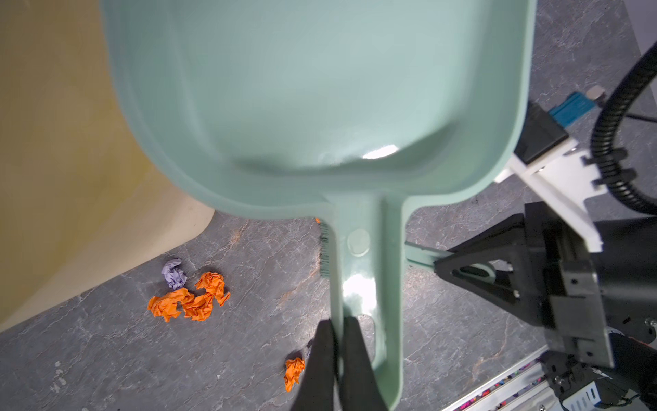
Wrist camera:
I want to know how far pixel x=384, y=66 is from the camera.
approximately 0.096 meters
Quick one: pixel x=554, y=141 or pixel x=165, y=229, which is farther out from the camera?
pixel x=165, y=229
is pixel x=359, y=150 closer than 0.06 meters to the camera
Answer yes or no.
no
Compute the depth of pixel x=352, y=209 in camera coordinates.
approximately 0.088 meters
Based on this photo, what's the distance between pixel x=87, y=395 and pixel x=554, y=141?
approximately 0.536 meters
I'd like the distance from the camera to pixel x=87, y=395.
approximately 0.290 meters
